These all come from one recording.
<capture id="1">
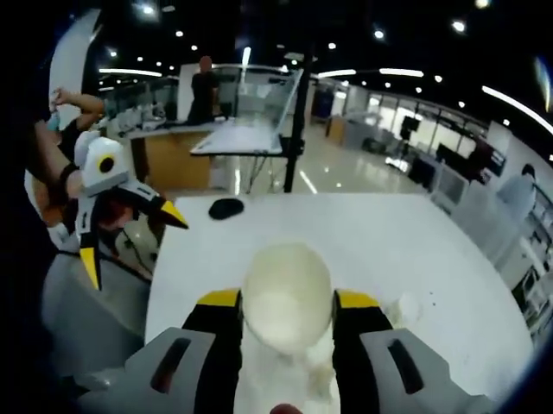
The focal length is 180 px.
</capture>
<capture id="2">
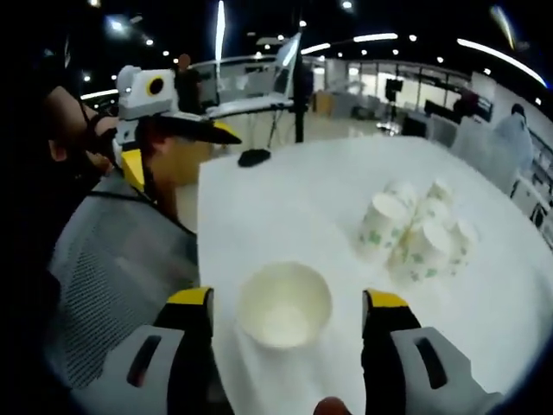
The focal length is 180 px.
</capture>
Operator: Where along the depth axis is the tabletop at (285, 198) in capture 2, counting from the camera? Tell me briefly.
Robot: Somewhere near 0.36 meters.
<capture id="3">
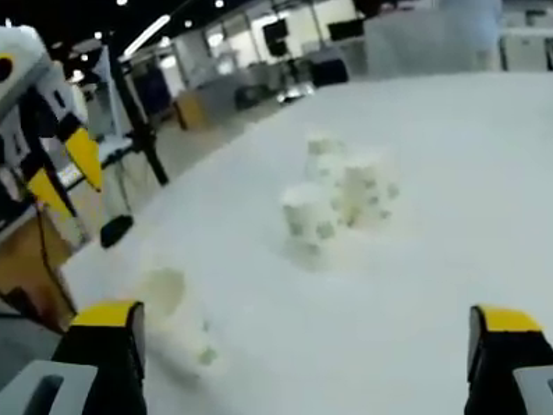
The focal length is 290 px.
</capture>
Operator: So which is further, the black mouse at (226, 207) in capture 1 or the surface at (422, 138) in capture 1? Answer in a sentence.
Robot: The farther one is the surface at (422, 138) in capture 1.
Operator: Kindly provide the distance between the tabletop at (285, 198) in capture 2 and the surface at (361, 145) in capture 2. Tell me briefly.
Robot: Approximately 0.45 meters.
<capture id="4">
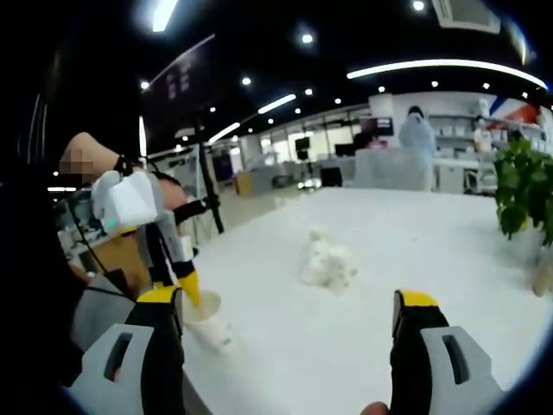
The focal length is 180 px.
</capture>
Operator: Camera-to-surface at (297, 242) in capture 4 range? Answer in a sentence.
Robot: It's roughly 0.58 meters from the lens.
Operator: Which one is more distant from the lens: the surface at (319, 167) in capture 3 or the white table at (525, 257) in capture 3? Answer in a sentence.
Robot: I'd go with the surface at (319, 167) in capture 3.
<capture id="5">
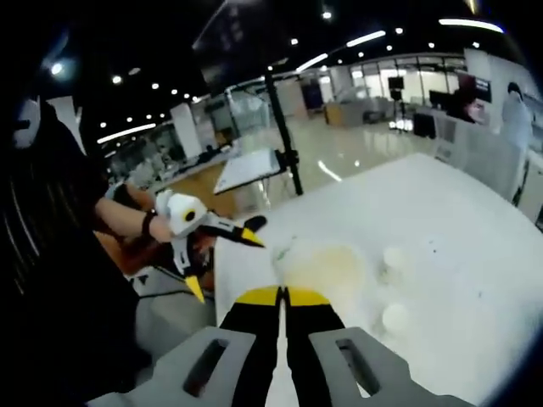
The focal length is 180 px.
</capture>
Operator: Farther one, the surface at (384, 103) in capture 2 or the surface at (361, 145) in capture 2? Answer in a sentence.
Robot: The surface at (384, 103) in capture 2 is the more distant one.
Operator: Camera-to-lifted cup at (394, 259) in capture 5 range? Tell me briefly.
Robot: 0.30 meters from the camera.
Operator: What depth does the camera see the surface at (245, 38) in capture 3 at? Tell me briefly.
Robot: Roughly 4.88 meters.
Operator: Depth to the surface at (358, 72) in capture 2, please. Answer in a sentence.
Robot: It's roughly 3.80 meters from the lens.
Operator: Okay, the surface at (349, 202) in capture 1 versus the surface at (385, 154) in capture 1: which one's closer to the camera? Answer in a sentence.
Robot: The surface at (349, 202) in capture 1 is nearer.
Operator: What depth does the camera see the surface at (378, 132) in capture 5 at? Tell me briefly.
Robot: Somewhere near 3.92 meters.
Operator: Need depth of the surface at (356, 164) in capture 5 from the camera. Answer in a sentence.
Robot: Its depth is about 2.90 meters.
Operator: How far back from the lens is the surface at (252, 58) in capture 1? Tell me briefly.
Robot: Approximately 3.89 meters.
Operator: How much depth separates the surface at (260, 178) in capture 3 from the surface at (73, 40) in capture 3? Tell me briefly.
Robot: About 3.19 meters.
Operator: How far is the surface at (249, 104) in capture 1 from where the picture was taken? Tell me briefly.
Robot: Roughly 4.76 meters.
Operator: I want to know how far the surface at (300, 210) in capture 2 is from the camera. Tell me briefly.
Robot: Around 0.33 meters.
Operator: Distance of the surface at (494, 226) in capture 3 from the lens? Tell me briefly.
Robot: About 0.26 meters.
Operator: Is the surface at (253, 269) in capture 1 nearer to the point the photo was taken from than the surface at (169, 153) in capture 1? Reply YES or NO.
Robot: YES
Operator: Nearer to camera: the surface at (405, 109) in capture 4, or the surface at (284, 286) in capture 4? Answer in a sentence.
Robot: It's the surface at (284, 286) in capture 4.
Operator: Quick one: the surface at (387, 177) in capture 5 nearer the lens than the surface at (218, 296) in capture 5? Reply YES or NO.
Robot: NO
